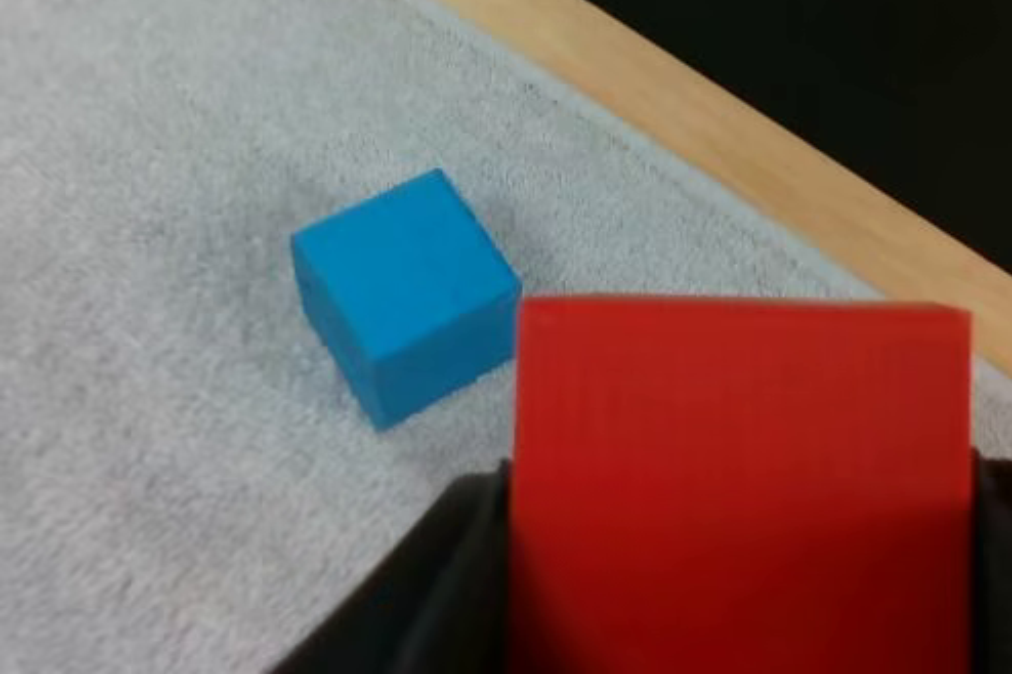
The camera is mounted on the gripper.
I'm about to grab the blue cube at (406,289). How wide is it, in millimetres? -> 49 millimetres
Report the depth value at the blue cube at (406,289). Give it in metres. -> 0.289 metres
